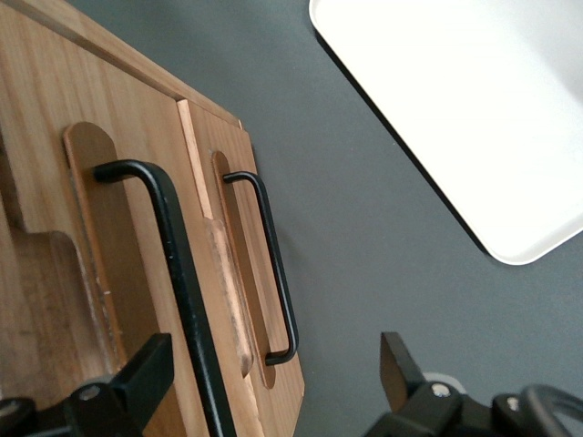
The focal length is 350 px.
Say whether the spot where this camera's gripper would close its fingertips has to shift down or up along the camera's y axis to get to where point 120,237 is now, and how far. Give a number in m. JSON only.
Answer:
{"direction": "up", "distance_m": 0.044}

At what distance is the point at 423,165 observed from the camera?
39.4 cm

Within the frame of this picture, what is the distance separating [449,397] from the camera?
0.299 ft

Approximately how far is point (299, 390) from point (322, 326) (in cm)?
7.8

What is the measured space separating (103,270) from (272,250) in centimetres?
15.8

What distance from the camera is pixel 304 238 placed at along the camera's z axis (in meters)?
0.43

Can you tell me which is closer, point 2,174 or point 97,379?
point 2,174

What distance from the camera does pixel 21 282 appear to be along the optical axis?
119 mm

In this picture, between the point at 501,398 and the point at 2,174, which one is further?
the point at 2,174

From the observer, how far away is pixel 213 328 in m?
0.25

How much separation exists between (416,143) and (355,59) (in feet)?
0.38

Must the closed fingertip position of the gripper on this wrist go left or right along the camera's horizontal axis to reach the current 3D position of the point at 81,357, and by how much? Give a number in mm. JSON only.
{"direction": "left", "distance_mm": 76}

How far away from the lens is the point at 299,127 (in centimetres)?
41.5

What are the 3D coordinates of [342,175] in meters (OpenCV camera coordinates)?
(0.054, -0.051, 0.412)

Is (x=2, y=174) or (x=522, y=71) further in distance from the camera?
(x=522, y=71)

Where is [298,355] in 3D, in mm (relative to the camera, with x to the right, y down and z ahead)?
(3, 174, 444)

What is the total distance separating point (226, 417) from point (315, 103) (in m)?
0.34

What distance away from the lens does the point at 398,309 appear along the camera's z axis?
414 mm

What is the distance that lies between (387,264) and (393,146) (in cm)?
13.7

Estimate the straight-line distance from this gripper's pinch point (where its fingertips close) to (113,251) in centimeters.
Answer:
8.5

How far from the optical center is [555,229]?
373 mm

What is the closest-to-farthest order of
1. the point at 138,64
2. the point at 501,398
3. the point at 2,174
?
the point at 501,398
the point at 2,174
the point at 138,64

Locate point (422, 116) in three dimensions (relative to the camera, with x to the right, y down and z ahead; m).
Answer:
(0.139, -0.113, 0.385)

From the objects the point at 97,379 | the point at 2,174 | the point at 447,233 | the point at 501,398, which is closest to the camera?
the point at 501,398

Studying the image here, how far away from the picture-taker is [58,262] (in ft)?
0.46

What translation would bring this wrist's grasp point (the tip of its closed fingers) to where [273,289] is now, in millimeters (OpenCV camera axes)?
(-13, 19, 205)

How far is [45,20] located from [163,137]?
0.09 metres
